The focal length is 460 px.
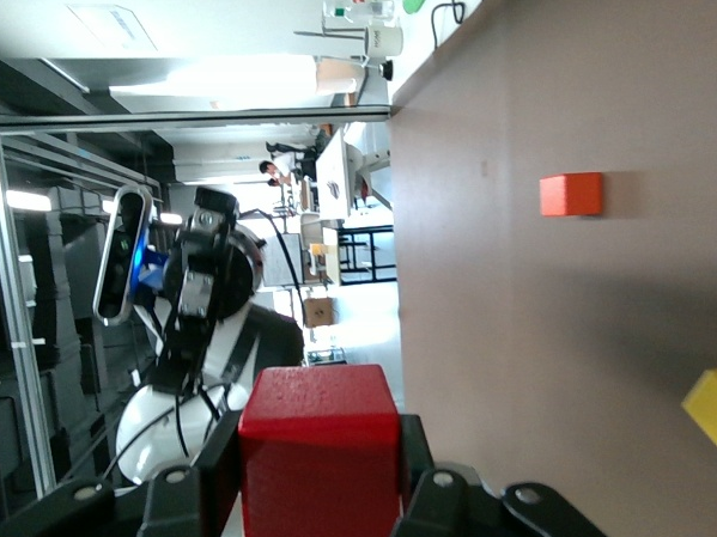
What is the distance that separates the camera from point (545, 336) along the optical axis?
0.686 meters

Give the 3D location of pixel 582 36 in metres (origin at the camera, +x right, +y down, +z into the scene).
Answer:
(0.271, -0.282, 0.558)

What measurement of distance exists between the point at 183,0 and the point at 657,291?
2.820 meters

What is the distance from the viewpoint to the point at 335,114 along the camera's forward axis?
1449 mm

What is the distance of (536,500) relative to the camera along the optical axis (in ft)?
0.341

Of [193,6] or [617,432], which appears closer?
[617,432]

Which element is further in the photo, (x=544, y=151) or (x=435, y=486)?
(x=544, y=151)

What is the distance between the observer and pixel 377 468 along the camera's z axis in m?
0.139

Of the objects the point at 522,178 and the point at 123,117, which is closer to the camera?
the point at 522,178

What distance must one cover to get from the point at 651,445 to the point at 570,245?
0.829 ft

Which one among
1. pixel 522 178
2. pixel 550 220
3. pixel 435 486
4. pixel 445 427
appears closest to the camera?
pixel 435 486

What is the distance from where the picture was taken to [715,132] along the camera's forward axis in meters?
0.400

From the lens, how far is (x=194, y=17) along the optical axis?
2688mm

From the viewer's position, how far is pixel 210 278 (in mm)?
384

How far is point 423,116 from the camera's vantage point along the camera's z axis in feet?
3.816

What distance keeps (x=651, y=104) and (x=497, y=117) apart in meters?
0.340

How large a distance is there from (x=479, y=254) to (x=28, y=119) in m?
1.294

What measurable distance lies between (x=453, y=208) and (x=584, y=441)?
55.0cm

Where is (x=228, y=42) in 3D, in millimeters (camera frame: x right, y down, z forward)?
(-863, -1498, 3044)

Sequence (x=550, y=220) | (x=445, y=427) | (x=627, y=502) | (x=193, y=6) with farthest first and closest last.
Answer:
(x=193, y=6) → (x=445, y=427) → (x=550, y=220) → (x=627, y=502)

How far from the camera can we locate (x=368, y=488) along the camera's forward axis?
0.140 metres

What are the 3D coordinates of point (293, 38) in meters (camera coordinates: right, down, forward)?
(-0.423, -1.505, 3.017)

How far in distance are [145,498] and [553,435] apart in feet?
2.264
